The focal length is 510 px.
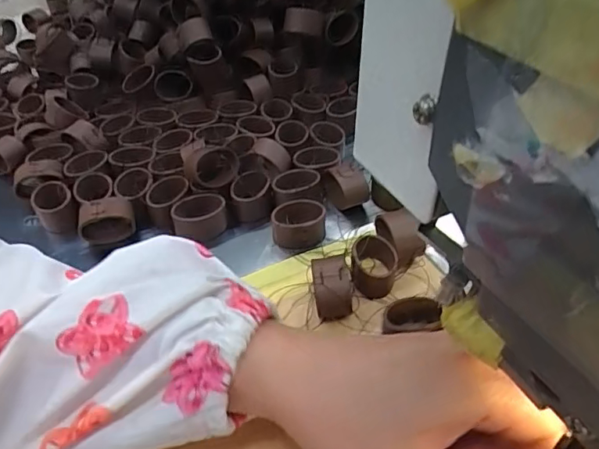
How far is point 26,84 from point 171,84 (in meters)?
0.14

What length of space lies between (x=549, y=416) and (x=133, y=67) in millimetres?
390

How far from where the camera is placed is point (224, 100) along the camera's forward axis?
15.98 inches

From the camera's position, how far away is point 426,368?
18.1cm

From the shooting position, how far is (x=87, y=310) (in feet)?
0.59

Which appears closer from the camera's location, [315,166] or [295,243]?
[295,243]

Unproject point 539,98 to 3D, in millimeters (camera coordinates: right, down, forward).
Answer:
(43, -22, 91)

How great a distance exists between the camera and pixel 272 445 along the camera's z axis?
0.22m

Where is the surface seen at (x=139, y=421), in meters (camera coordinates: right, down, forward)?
(-0.056, 0.069, 0.180)

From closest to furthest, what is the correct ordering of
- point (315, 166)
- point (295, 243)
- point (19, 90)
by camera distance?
point (295, 243) < point (315, 166) < point (19, 90)

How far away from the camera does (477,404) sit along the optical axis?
0.18 meters

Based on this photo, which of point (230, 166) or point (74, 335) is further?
point (230, 166)

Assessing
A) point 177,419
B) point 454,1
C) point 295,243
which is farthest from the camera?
point 295,243

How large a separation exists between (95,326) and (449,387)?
0.13 meters

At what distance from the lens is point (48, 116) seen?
39.9cm

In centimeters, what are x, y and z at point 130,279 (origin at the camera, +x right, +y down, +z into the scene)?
(-6.5, 2.1, 19.7)

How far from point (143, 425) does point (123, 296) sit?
4.6 cm

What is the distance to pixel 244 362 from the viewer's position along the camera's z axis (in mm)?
184

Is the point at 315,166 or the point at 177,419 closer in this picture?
the point at 177,419

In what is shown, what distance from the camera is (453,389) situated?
7.05 inches

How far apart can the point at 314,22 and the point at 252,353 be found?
313 mm

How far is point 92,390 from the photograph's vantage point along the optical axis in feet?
0.61

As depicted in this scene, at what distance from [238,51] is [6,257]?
10.51 inches
